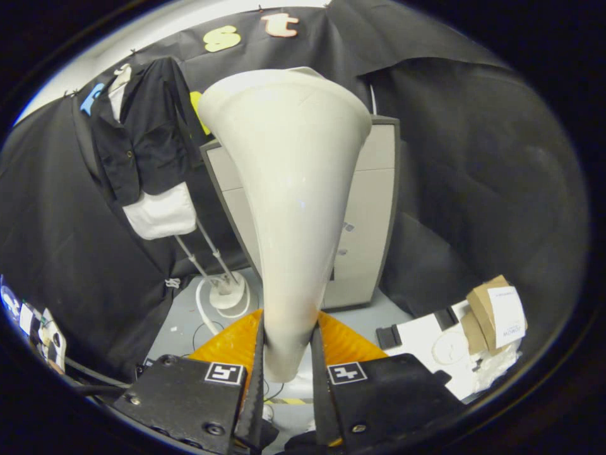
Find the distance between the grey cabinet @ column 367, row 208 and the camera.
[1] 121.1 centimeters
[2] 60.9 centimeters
2
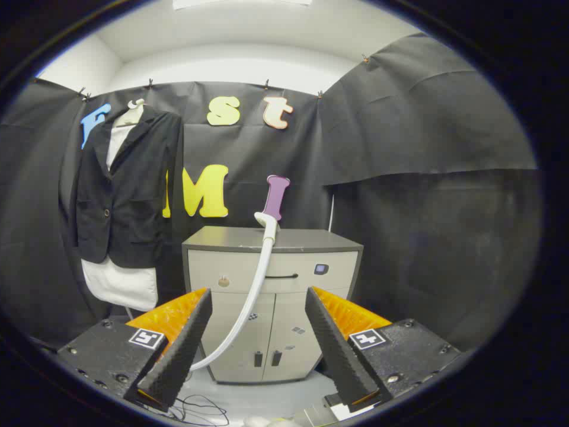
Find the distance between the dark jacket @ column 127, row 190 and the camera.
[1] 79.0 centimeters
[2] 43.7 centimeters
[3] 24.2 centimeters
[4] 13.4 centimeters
2
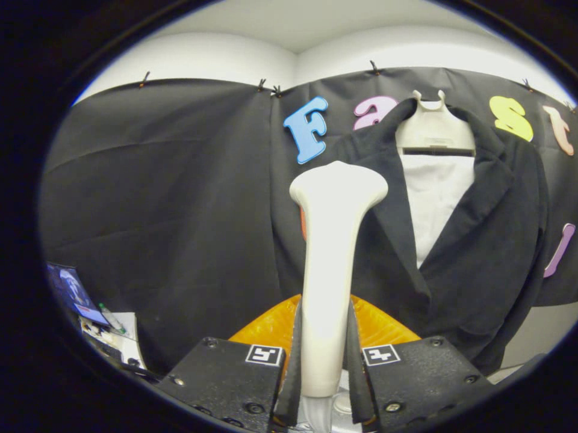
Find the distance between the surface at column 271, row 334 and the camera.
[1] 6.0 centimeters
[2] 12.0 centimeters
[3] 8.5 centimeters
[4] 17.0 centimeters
3
